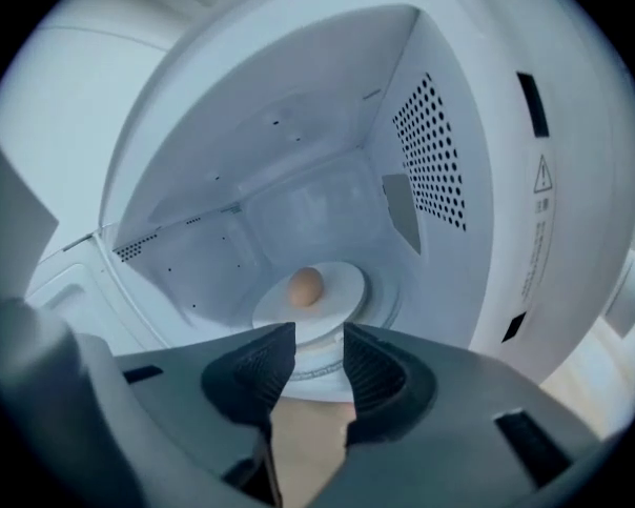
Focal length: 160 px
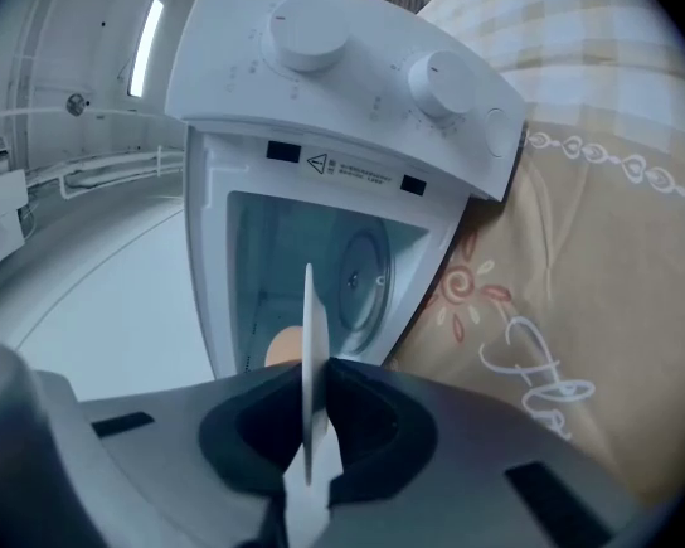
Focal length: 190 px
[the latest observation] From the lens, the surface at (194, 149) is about 9.2 centimeters away.
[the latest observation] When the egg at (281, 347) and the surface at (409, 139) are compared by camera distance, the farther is the egg at (281, 347).
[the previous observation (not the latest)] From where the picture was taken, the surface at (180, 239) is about 19.0 centimeters away.
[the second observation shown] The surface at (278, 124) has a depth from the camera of 8.7 centimeters.
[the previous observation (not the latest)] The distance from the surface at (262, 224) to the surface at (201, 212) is 12.9 centimeters.
